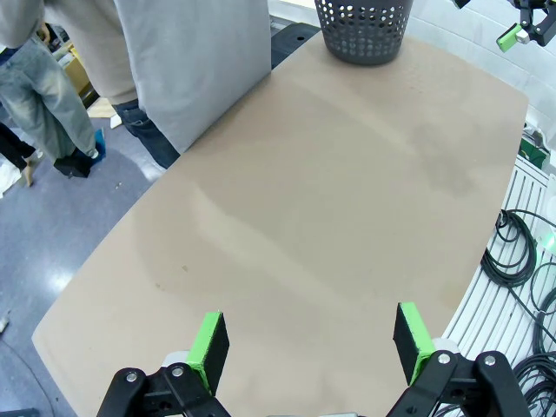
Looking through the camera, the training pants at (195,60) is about 19.8 inches away.
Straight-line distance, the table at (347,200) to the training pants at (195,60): 14.4 inches.
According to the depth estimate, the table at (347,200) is 21.0 inches from the camera.
